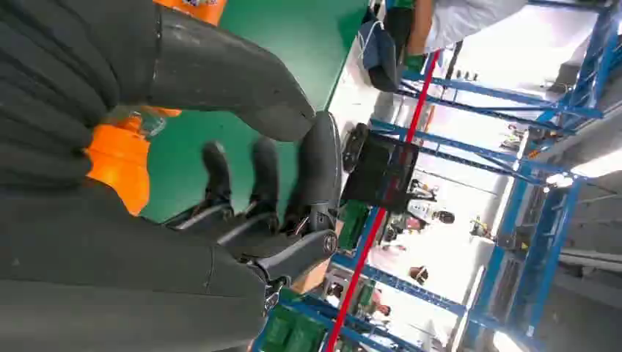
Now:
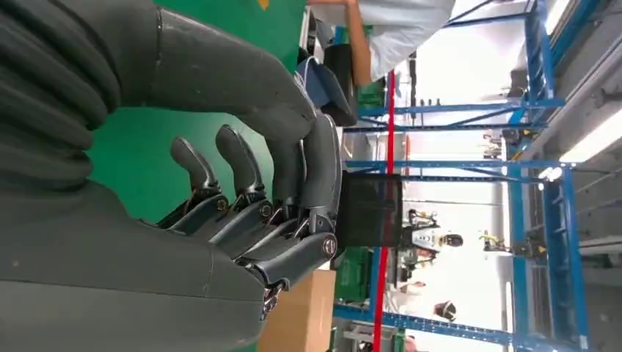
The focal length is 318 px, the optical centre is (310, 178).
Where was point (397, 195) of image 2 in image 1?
[409, 165]
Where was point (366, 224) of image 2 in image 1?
[373, 183]
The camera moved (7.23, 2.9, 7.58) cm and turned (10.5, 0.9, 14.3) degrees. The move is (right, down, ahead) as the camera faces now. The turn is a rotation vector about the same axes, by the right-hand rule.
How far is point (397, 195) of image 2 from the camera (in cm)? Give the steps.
Match in image 1: (409, 165)
Lens distortion: small
With the camera's turn undone = (409, 165) rotated by (-10.5, -0.9, -14.3) degrees = (405, 199)
Disparity in x = 405 − 397 = 8 px, too small to triangulate
Estimated depth ≈ 198.6 cm
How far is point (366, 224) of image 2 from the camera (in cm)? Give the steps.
Match in image 1: (373, 183)
Lens distortion: small
With the camera's turn undone = (373, 183) rotated by (-10.5, -0.9, -14.3) degrees = (375, 226)
Disparity in x = 375 − 366 = 9 px, too small to triangulate
Estimated depth ≈ 198.5 cm
